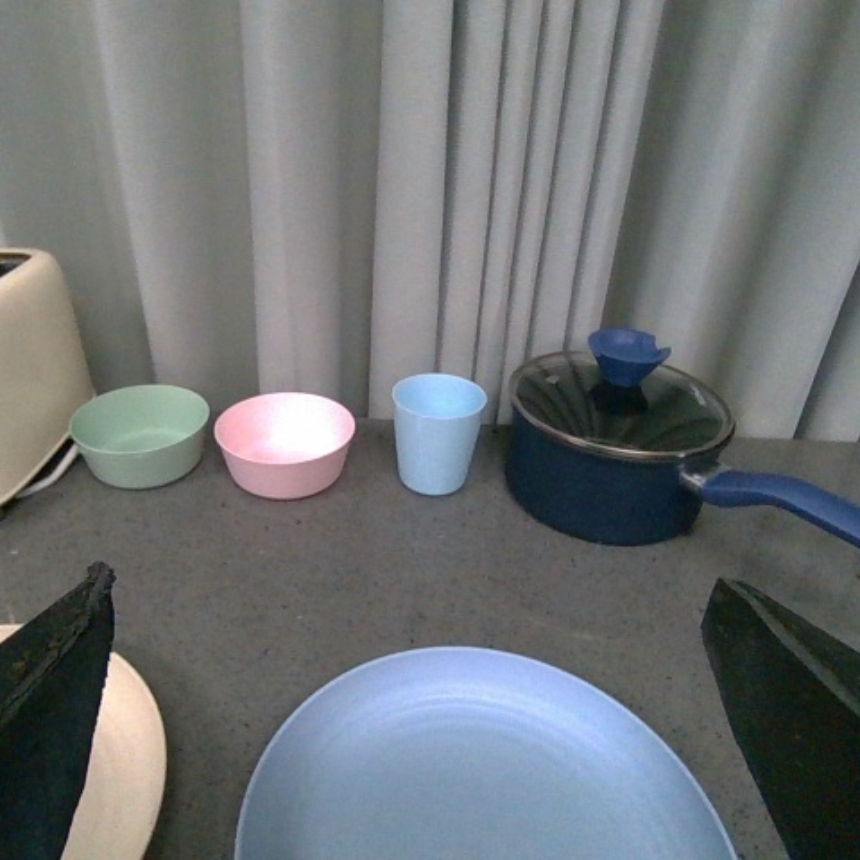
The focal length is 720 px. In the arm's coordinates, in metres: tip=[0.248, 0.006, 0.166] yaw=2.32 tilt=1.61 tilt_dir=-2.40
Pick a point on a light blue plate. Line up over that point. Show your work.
Light blue plate: at (438, 753)
Going straight down, the gripper lands: below the image
Offset right in the image: about 0.035 m
Offset up in the image: about 0.179 m
Image right, in the arm's axes = (cos(yaw), sin(yaw)) = (cos(2.32), sin(2.32)) = (-0.681, 0.732)
Image up, in the arm's axes = (-sin(yaw), cos(yaw)) = (-0.732, -0.681)
Move = offset right * image right + offset up * image up = 0.035 * (-0.681, 0.732) + 0.179 * (-0.732, -0.681) = (-0.155, -0.096) m
Goal = tip + move = (0.248, 0.006) + (-0.155, -0.096) = (0.093, -0.090) m
Distance to move = sqrt((-0.155)^2 + (-0.096)^2) = 0.182 m
Lined up to begin with (within 0.02 m)? 0.182 >= 0.02, so no
